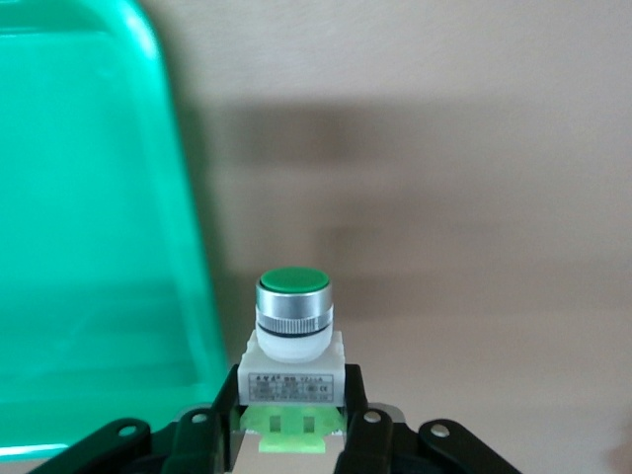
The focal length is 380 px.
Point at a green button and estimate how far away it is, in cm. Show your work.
Location: (292, 280)
Edges: (261, 280), (328, 280)
Size in pixels = 328 - 261 = 67 px
True size ~ 2.5 cm
Distance = focal length * true size / size in pixels = 380 * 2.5 / 67 = 14.2 cm
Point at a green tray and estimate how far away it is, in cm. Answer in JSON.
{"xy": [111, 336], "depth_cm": 24.2}
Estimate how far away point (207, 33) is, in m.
0.176
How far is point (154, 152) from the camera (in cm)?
19.5
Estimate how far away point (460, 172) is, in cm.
20.8
